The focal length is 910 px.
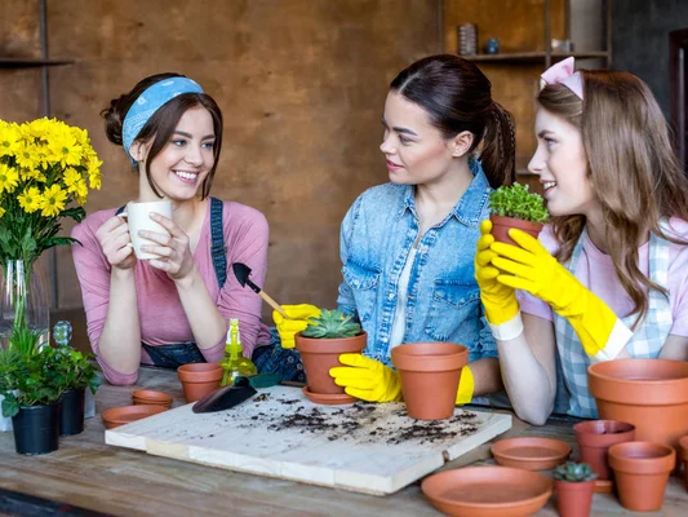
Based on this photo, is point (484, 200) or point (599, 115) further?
point (484, 200)

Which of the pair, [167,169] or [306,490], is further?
[167,169]

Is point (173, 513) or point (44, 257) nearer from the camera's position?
point (173, 513)

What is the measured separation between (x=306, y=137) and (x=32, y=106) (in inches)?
60.9

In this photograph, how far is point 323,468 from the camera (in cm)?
131

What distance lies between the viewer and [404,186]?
2.38 metres

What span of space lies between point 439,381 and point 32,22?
13.9 ft

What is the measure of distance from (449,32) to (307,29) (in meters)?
1.04

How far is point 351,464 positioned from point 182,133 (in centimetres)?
131

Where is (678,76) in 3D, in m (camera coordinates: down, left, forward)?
(-1.15, -2.12, 5.78)

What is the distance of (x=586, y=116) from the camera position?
170 centimetres

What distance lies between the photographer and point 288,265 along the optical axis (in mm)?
5348

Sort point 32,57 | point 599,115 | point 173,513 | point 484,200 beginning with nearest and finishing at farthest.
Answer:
point 173,513
point 599,115
point 484,200
point 32,57

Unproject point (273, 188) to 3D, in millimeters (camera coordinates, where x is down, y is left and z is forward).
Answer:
(-410, 414, 5293)

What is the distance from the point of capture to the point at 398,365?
153 cm

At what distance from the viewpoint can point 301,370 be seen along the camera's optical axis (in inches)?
92.2

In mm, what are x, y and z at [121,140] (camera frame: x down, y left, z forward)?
(-325, 611, 2496)

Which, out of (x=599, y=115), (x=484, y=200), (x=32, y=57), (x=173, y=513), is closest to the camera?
(x=173, y=513)

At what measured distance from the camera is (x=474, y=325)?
7.40 ft

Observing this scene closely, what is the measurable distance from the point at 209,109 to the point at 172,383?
79 centimetres

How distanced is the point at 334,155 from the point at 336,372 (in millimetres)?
3780

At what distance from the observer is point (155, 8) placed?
5075 millimetres

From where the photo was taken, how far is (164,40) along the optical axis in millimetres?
5095
